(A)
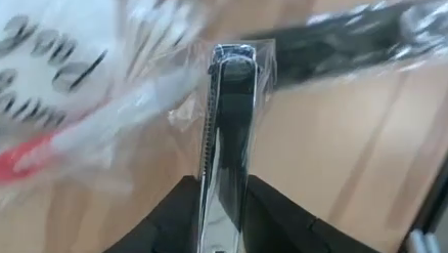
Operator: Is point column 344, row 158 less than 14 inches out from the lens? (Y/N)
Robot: Y.
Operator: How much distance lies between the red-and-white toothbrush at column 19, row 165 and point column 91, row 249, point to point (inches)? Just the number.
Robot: 2.2
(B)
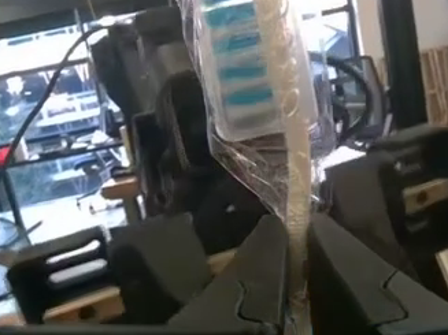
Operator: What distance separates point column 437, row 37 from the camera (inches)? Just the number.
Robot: 168.3
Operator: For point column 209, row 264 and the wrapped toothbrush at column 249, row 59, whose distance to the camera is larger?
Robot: point column 209, row 264
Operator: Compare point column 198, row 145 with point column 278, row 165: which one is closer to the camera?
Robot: point column 278, row 165
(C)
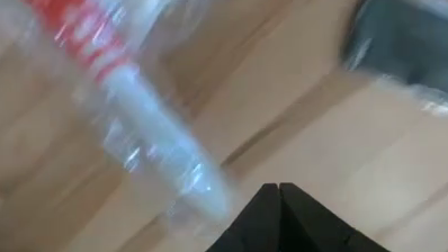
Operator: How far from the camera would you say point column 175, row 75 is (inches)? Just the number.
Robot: 4.9
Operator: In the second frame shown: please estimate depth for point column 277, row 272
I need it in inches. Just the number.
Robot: 2.9
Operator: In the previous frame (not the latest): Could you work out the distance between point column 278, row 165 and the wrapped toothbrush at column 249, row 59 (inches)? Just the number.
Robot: 1.1
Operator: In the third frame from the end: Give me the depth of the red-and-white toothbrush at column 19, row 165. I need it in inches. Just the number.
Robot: 5.3
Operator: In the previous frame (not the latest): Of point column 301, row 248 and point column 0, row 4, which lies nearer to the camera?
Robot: point column 301, row 248
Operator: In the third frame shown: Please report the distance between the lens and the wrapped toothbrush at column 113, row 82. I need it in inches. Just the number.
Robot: 4.8
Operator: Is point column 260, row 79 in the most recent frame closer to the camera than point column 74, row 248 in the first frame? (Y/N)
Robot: Y.
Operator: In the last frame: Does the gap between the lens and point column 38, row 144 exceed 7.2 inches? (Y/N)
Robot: N.
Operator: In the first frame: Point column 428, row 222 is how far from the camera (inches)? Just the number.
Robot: 9.0
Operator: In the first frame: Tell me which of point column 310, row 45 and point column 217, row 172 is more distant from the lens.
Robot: point column 310, row 45
